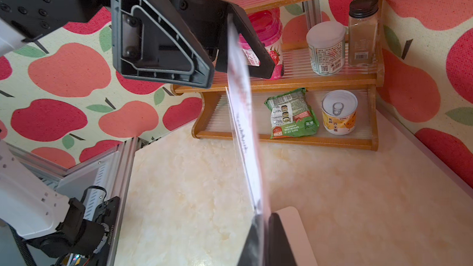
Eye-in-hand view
From the camera's perspective, if the gripper moves sideways to knock the white-lidded jar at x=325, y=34 aside, is the gripper side closest to the white-lidded jar its right or left?
Answer: right
If the gripper slid straight sideways into the white-lidded jar, which side of the white-lidded jar, as the camera sees it, would not take the hit, left or right?
Answer: right
Pushing the spice bottle at x=363, y=7 leftward: does that bring it nearer the image centre?
Answer: yes
